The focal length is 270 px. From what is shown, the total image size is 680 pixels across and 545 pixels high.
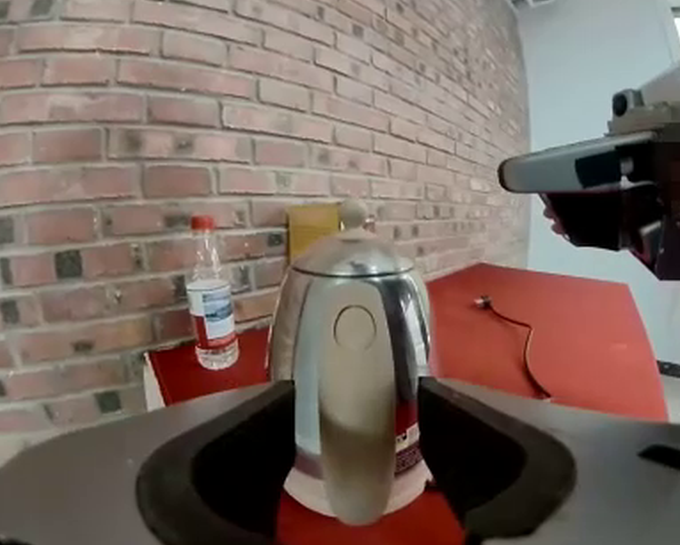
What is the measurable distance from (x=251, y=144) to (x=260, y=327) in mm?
343

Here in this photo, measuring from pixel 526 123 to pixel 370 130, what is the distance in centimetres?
156.0

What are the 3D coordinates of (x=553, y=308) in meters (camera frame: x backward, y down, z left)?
(-0.549, 0.096, -0.519)

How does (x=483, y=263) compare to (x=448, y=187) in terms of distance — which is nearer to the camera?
(x=448, y=187)

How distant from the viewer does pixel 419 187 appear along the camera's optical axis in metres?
0.756

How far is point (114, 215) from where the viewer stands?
33.2 cm

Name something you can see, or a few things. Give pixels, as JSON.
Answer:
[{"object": "handle", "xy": [348, 414]}]

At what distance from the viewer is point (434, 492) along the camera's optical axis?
0.628 ft

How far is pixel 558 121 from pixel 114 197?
2.257m

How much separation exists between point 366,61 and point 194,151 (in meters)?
0.478

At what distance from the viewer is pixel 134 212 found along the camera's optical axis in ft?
1.144

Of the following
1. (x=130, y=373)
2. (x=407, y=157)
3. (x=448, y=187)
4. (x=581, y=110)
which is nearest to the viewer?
(x=130, y=373)

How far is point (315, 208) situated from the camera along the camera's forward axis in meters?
0.436

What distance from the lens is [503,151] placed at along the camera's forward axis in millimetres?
1156

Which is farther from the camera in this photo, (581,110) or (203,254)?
(581,110)

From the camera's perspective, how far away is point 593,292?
0.622 m

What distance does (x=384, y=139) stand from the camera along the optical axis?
0.634m

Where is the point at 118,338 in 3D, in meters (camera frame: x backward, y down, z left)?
(-0.360, 0.109, 0.351)
